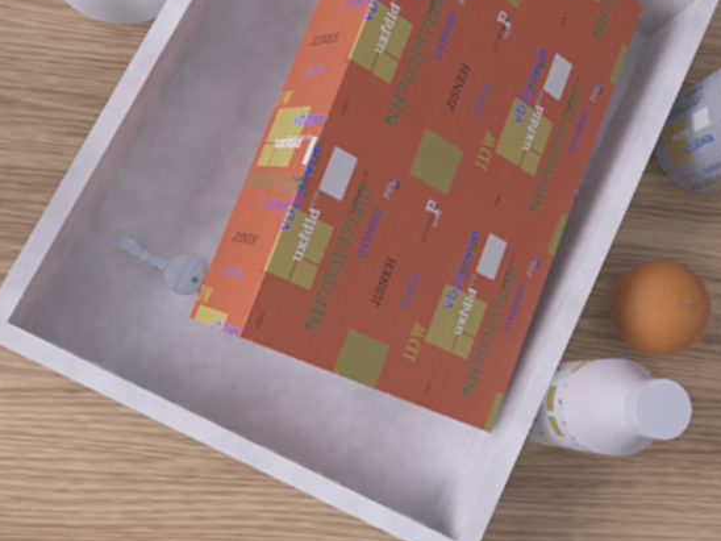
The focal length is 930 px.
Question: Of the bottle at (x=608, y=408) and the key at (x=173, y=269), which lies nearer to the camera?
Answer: bottle

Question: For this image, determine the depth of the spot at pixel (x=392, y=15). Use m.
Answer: 0.484

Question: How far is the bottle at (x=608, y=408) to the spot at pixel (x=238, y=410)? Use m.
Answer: 0.230

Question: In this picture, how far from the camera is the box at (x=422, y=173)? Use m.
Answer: 0.506

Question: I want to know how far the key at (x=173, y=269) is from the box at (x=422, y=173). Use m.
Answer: 0.179

